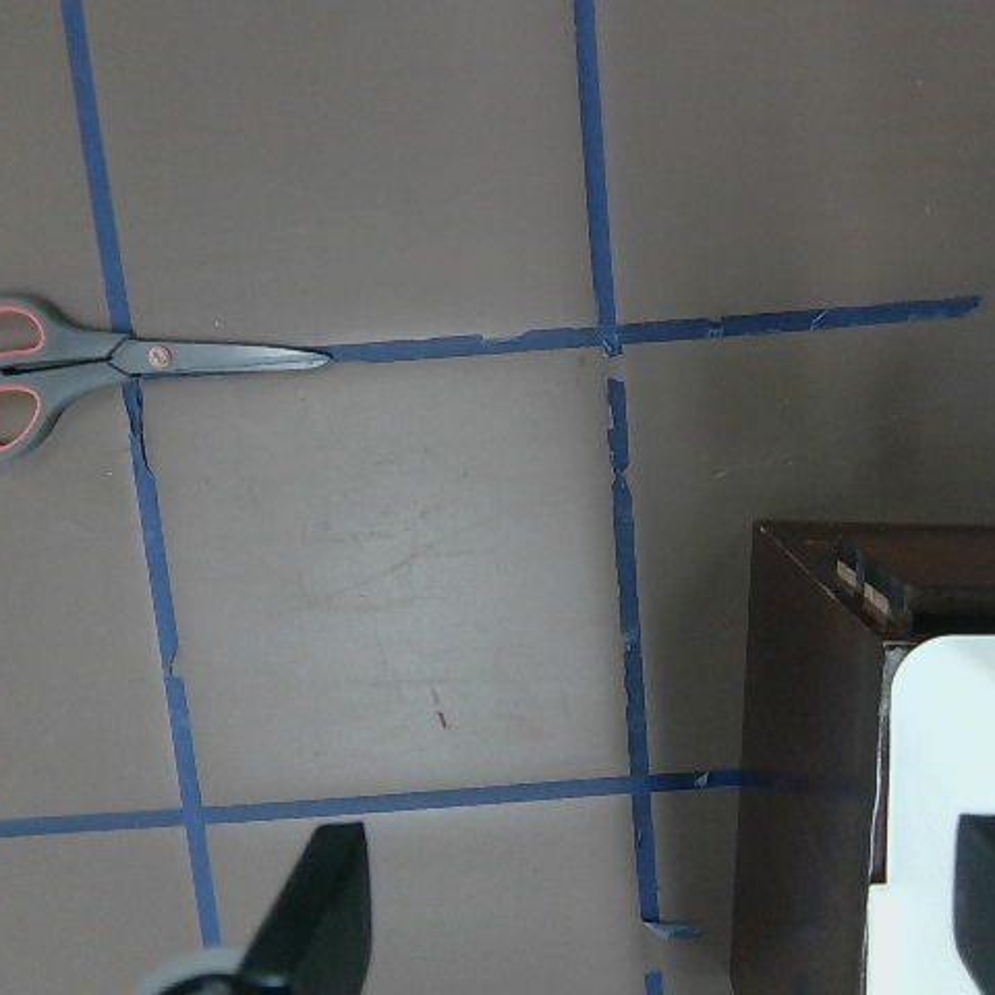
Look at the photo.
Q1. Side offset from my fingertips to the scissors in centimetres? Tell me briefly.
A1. Estimate: 28.6 cm to the left.

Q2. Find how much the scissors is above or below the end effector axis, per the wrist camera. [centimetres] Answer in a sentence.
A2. The scissors are 8.4 cm up.

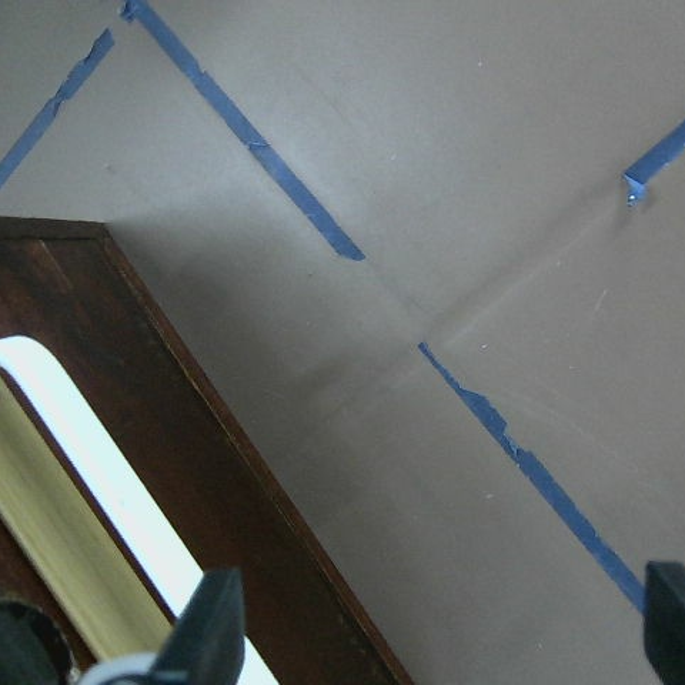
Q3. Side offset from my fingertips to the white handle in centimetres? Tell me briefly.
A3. Estimate: 8.2 cm to the left.

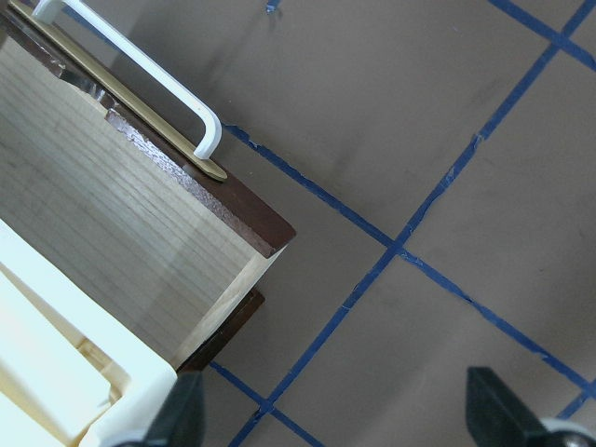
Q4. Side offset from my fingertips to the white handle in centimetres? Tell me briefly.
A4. Estimate: 7.2 cm to the left.

